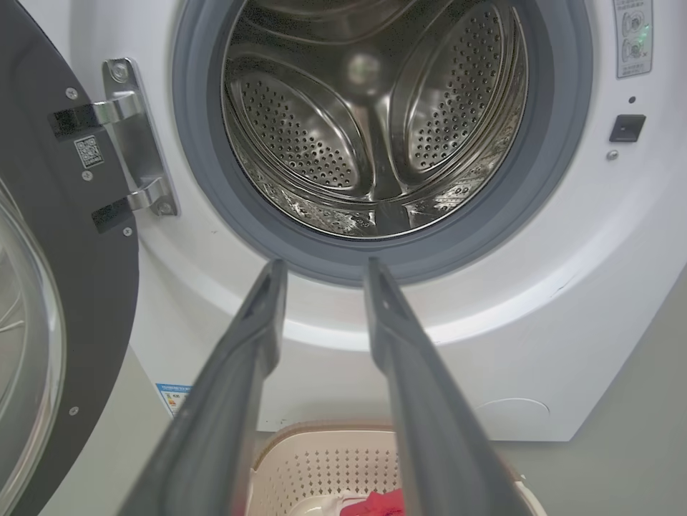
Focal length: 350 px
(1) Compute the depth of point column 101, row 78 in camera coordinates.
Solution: Around 10.8 in.
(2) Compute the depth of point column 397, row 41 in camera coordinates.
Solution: Around 22.9 in.
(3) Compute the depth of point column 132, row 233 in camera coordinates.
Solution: Around 11.8 in.
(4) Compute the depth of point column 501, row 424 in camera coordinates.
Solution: Around 19.9 in.
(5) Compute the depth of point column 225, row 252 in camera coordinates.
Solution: Around 14.8 in.
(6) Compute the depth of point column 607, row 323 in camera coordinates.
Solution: Around 15.0 in.
